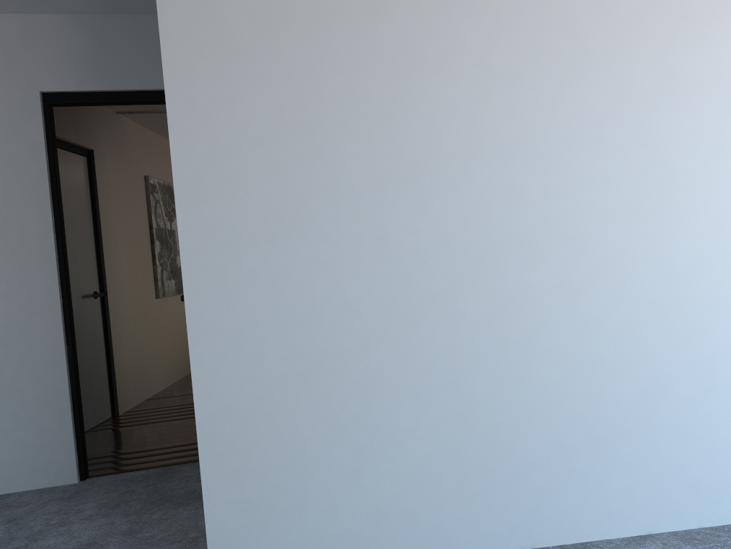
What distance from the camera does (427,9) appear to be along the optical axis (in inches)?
85.1

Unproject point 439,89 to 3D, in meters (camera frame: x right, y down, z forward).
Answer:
(0.26, -0.64, 2.17)

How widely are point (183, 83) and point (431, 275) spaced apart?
1051mm

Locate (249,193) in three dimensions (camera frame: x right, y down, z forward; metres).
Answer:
(-0.39, -0.27, 2.20)

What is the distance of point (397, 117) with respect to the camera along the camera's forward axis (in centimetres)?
217

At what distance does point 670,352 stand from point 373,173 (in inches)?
48.5

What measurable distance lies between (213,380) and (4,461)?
6.59 ft

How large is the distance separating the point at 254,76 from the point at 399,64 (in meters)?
0.49

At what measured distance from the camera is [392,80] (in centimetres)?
217

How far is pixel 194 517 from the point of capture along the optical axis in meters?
2.89

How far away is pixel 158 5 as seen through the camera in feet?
7.17

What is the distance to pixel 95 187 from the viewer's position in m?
5.21

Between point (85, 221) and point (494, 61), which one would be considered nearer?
point (494, 61)

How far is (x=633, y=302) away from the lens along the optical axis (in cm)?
217

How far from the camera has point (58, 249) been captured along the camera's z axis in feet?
11.8

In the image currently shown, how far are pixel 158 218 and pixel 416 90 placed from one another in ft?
15.7

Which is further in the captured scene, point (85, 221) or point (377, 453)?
point (85, 221)

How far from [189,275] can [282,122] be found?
60cm

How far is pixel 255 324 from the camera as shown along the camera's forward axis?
7.24ft

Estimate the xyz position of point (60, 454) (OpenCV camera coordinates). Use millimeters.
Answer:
(-1612, 960, 3590)

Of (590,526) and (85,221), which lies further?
(85,221)
